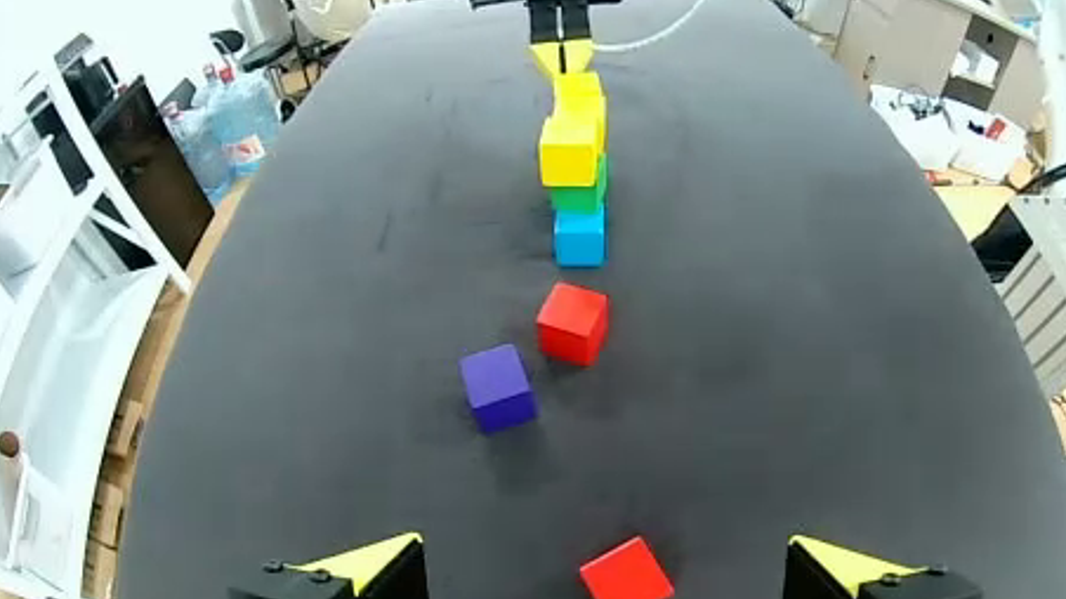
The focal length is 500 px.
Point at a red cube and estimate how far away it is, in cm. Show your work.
Pixel: (571, 317)
Edges: (562, 360), (582, 287)
Span in the image = sqrt((582 - 562)^2 + (360 - 287)^2) = 76 px
Actual span ≈ 4.2 cm
Distance from the camera = focal length * actual span / span in the image = 500 * 4.2 / 76 = 27.6 cm
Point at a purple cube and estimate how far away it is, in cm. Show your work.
Pixel: (498, 392)
Edges: (485, 353), (509, 424)
Span in the image = sqrt((509 - 485)^2 + (424 - 353)^2) = 75 px
Actual span ≈ 3.9 cm
Distance from the camera = focal length * actual span / span in the image = 500 * 3.9 / 75 = 26.0 cm
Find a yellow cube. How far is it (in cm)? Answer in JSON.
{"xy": [571, 137], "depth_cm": 25.4}
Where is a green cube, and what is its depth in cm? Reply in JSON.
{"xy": [571, 199], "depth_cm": 29.2}
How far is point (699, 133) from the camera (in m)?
0.410
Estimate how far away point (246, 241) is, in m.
0.343
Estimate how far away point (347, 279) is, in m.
0.317
